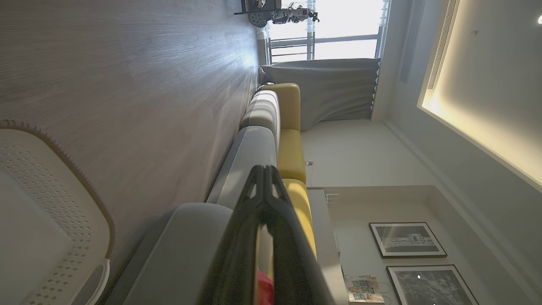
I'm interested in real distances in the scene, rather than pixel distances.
the spot at pixel (x=442, y=51) ↔ the spot at pixel (x=427, y=74) distance - 0.34 metres
further back: the spot at pixel (x=427, y=74) or the spot at pixel (x=425, y=234) - the spot at pixel (x=427, y=74)
range to the spot at pixel (x=334, y=49) - 3.71 metres
